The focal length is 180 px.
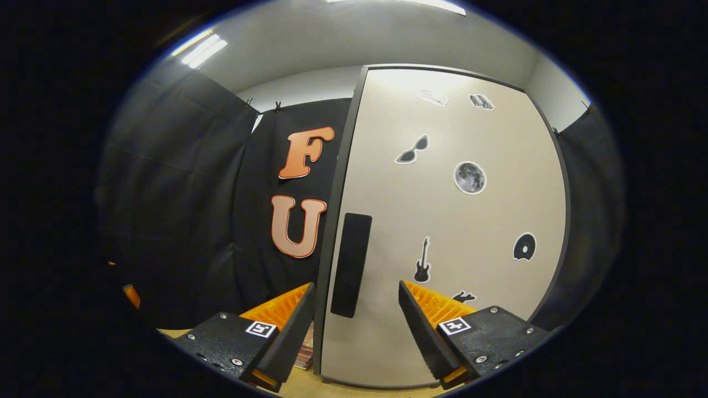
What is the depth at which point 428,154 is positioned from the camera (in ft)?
0.74

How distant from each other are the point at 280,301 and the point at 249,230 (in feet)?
2.98

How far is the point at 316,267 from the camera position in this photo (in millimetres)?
776

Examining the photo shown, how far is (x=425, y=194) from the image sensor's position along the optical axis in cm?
21.8

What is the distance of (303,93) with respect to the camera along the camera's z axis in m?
1.41

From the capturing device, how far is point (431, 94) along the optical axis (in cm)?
24.1

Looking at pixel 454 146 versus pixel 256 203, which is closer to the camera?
pixel 454 146

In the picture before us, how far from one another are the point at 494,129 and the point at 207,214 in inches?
42.47

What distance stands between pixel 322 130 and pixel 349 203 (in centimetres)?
83.9

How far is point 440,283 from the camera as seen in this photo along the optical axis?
0.19 meters

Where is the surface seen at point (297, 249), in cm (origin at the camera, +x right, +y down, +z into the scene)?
(-28.3, 25.1, 79.9)

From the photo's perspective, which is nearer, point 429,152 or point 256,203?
point 429,152

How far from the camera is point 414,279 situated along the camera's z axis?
200 mm

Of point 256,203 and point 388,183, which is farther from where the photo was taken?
point 256,203

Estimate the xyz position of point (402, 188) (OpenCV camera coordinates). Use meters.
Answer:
(0.063, -0.022, 0.229)

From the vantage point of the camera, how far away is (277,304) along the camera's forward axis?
94 millimetres

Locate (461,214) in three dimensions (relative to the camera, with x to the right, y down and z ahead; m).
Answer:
(0.136, 0.016, 0.198)

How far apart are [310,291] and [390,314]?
0.14 m

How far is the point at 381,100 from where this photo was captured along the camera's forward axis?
268 millimetres

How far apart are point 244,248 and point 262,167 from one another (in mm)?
532

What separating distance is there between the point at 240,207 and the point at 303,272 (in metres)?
0.54
